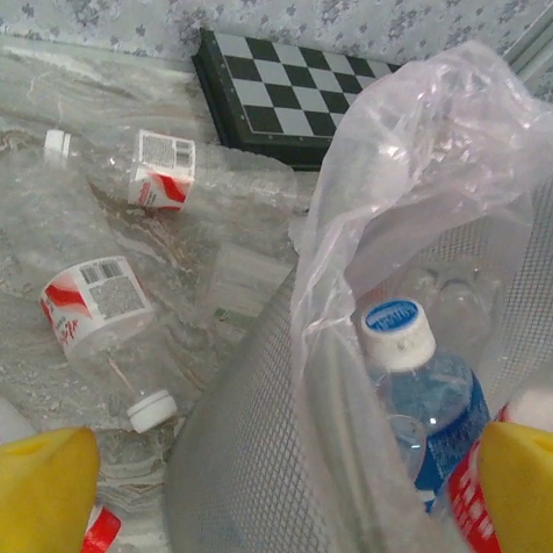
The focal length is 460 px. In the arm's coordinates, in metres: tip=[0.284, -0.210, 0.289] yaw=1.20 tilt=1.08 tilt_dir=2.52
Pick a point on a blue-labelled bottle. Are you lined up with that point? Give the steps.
Blue-labelled bottle: pixel (428, 383)
Where the gripper would land if it went straight down: (118, 533)
Offset right in the image ≈ 0.106 m
Offset up in the image ≈ 0.054 m
Image right, in the arm's axes = (cos(yaw), sin(yaw)) = (cos(1.20), sin(1.20)) = (0.362, 0.932)
Image up, in the arm's axes = (-sin(yaw), cos(yaw)) = (-0.932, 0.362)
Move = offset right × image right + offset up × image up = 0.106 × (0.362, 0.932) + 0.054 × (-0.932, 0.362) = (-0.012, 0.118) m
Goal = tip + move = (0.284, -0.210) + (-0.012, 0.118) = (0.272, -0.092) m
Distance to move = √((-0.012)² + 0.118²) = 0.119 m
Lined up (within 0.02 m)? 0.119 ≥ 0.02, so no
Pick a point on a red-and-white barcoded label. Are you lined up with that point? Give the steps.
Red-and-white barcoded label: pixel (97, 293)
Where the gripper would land if it went straight down: (118, 533)
Offset right in the image ≈ -0.046 m
Offset up in the image ≈ 0.140 m
Image right, in the arm's axes = (cos(yaw), sin(yaw)) = (cos(1.20), sin(1.20)) = (0.362, 0.932)
Image up, in the arm's axes = (-sin(yaw), cos(yaw)) = (-0.932, 0.362)
Move = offset right × image right + offset up × image up = -0.046 × (0.362, 0.932) + 0.140 × (-0.932, 0.362) = (-0.147, 0.008) m
Goal = tip + move = (0.284, -0.210) + (-0.147, 0.008) = (0.137, -0.202) m
Distance to move = √((-0.147)² + 0.008²) = 0.147 m
Lined up (within 0.02 m)? 0.147 ≥ 0.02, so no
